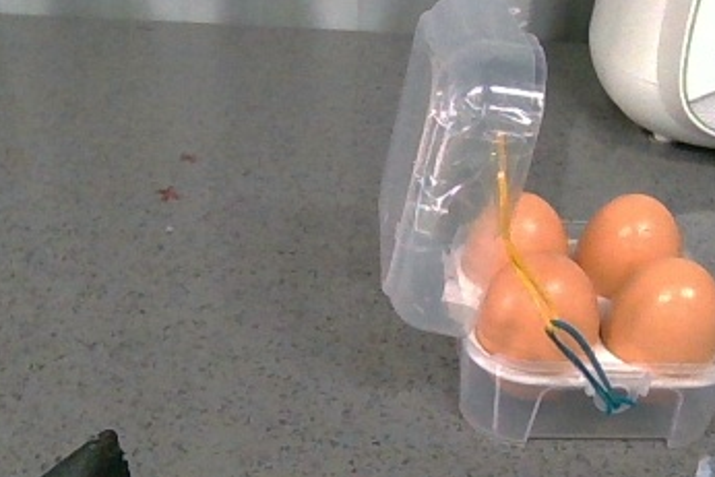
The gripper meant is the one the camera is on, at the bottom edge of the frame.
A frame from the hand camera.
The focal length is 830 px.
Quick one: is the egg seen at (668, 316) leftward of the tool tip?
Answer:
no
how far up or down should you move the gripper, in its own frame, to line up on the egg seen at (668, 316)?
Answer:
3.0 inches down
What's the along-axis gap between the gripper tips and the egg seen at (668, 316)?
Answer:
roughly 6.2 inches
